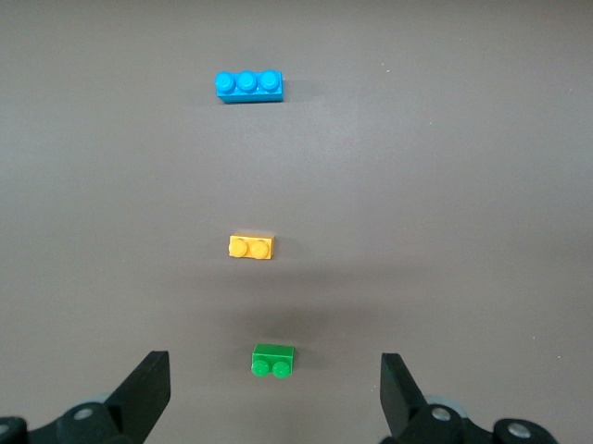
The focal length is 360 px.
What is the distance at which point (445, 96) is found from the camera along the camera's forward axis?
1.768ft

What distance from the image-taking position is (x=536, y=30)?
1.721 ft

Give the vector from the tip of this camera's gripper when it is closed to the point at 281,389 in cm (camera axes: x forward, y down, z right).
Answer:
(43.4, 21.2, -2.0)

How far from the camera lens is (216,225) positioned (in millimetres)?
573

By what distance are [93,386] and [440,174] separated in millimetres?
675

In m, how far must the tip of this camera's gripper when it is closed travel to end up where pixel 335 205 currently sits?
0.415

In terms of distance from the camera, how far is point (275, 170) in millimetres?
560

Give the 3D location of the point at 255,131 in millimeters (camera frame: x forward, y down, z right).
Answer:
(555, -146, -68)

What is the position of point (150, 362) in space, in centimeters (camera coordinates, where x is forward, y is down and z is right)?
(14.2, 5.4, -5.9)

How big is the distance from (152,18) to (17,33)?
0.212m

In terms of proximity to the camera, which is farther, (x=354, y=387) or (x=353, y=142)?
(x=354, y=387)

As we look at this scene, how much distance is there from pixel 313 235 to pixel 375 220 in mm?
100

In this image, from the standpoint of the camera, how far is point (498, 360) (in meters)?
0.580

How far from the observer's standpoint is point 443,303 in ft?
1.880

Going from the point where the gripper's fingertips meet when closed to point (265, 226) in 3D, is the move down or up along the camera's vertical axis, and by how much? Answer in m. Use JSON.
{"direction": "up", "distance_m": 0.062}

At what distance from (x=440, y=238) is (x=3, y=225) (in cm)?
70.8

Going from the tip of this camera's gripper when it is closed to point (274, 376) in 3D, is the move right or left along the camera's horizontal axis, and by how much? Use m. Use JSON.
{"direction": "left", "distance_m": 0.027}

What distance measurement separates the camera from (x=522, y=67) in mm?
530

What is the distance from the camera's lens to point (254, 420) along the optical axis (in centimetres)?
60.6

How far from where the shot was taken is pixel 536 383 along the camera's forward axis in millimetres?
581

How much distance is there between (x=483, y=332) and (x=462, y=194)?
0.742ft

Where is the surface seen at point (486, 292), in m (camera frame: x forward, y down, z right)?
(0.569, 0.106, 0.299)

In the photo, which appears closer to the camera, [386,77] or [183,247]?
[386,77]

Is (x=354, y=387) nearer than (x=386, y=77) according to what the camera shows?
No

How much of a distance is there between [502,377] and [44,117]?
85.0 centimetres
